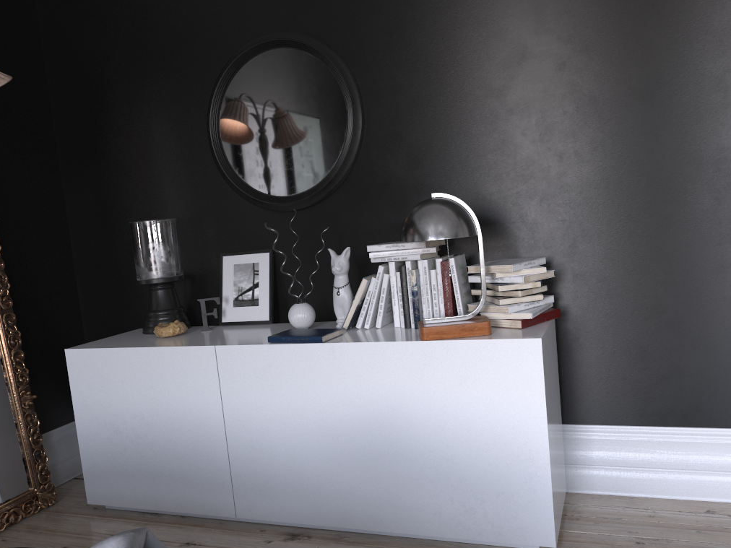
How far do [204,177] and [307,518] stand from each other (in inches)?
76.3

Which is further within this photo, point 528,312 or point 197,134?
point 197,134

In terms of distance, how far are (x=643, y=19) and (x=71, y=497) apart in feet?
12.4

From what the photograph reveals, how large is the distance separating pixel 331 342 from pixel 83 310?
83.6 inches

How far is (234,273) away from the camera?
11.8 ft

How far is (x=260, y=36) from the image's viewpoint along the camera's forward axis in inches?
135

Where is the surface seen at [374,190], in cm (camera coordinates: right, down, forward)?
(5, -43, 329)

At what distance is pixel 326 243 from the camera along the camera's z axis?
3420mm

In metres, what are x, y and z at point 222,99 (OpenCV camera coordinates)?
(-0.78, -0.95, 3.51)

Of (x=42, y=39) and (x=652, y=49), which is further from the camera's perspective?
(x=42, y=39)

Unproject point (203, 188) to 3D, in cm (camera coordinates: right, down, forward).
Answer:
(-92, -48, 366)

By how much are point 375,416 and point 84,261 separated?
235cm

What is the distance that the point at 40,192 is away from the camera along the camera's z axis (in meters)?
3.88

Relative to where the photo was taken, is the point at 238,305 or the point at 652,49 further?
the point at 238,305

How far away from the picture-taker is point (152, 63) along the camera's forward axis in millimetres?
3689

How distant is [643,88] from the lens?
2.79 m

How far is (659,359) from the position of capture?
288cm

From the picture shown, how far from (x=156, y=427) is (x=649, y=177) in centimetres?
258

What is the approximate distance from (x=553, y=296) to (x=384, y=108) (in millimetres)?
1245

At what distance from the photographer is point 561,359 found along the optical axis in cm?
304

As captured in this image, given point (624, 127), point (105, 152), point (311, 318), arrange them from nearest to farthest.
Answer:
point (624, 127)
point (311, 318)
point (105, 152)

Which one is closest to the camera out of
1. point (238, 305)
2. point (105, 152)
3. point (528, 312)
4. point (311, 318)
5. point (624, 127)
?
point (528, 312)

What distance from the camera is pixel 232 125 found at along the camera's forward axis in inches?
138
